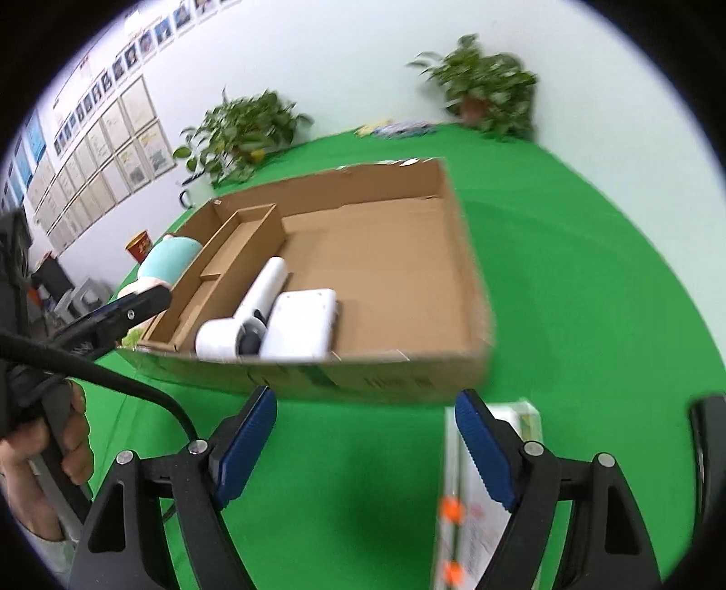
Is point (514, 465) more distant from the camera than 3 cm? Reply YES or NO. -> YES
quick check: point (463, 516) or point (370, 302) closer to cam? -> point (463, 516)
distance camera point (223, 312)
(Unit: cm) -> 26.2
Range to point (293, 312), in cm? -> 25.7
What is the depth value of point (221, 288), in cm? -> 26.1
Estimate how far from the lens point (300, 309) is. (Unit: cm) -> 25.7
